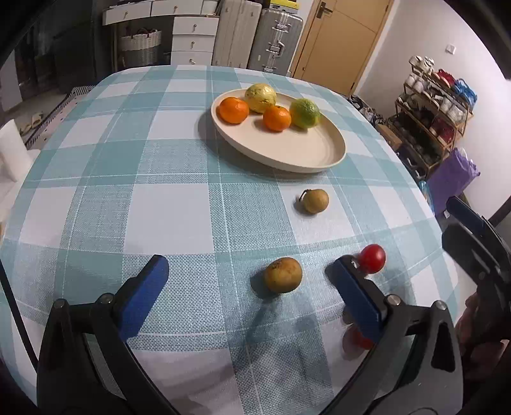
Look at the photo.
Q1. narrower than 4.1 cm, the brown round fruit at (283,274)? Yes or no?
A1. yes

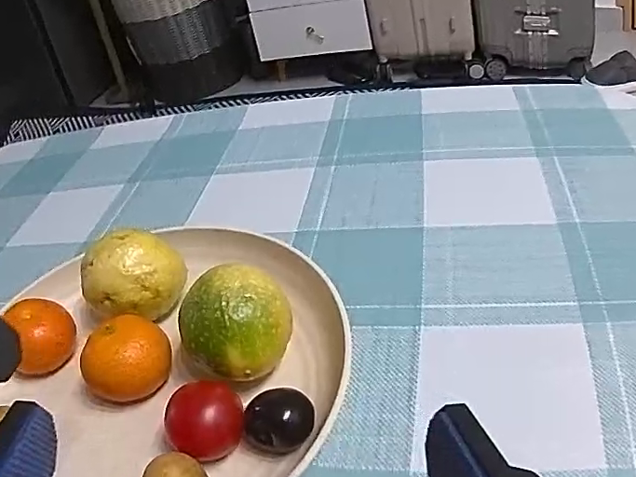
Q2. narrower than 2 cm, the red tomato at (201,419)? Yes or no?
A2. no

